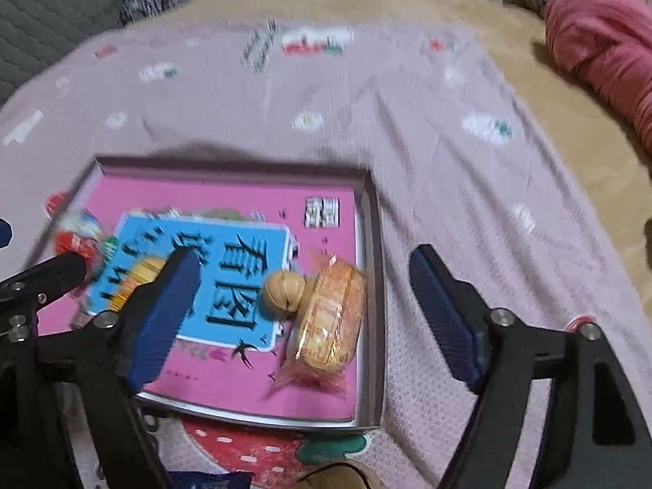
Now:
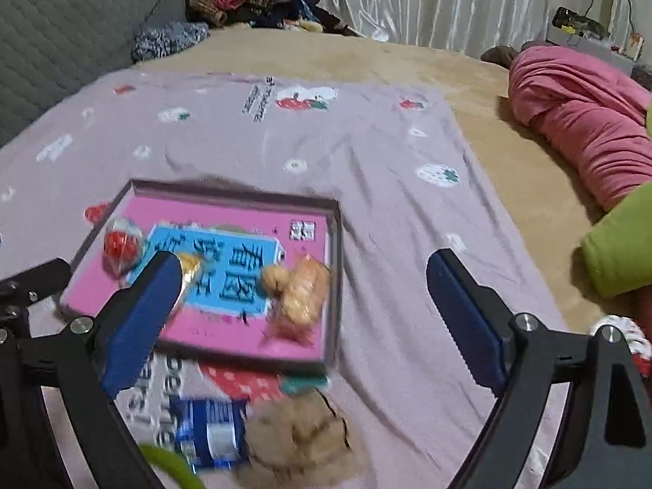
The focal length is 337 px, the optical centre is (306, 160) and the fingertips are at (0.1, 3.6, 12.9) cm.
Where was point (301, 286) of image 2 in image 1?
[325, 308]
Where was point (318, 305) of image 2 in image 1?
[352, 334]
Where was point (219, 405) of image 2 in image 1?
[213, 477]
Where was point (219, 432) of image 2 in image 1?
out of view
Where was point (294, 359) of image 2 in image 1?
[317, 418]
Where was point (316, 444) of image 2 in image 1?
out of view
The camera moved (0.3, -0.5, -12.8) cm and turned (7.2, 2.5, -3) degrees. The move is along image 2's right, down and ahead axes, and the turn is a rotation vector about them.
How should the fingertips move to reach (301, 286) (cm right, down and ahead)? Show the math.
In image 1: (325, 308)
Lens distortion: small
With the camera's turn undone = (325, 308) rotated by (-7.2, -2.5, 3) degrees = (302, 362)
Disparity in y = 362 - 286 = 76 px
Pixels from centre = 362 - 160 = 202 px
Depth = (focal length * move down - pixels from centre * move ahead) / disparity = (337 * (-0.5) - 202 * (-12.8)) / 76 = (-168.5 - (-2585.6)) / 76 = 2417.1 / 76 = 31.8 cm
Right of the camera ≈ -0.5 cm
Down from the camera ≈ 12.5 cm
Offset = (right, down, depth) - fingertips = (-0.5, 12.5, 31.8) - (0.1, 3.6, 12.9) = (-0.6, 8.9, 18.9) cm
Between the fingers? no
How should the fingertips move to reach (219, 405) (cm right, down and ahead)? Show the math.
In image 1: (213, 477)
Lens distortion: too large to triangulate
Depth by eye ≈ 21.3 cm
Right of the camera ≈ -7.1 cm
Down from the camera ≈ 19.9 cm
Offset = (right, down, depth) - fingertips = (-7.1, 19.9, 21.3) - (0.1, 3.6, 12.9) = (-7.2, 16.3, 8.4) cm
Between the fingers? no
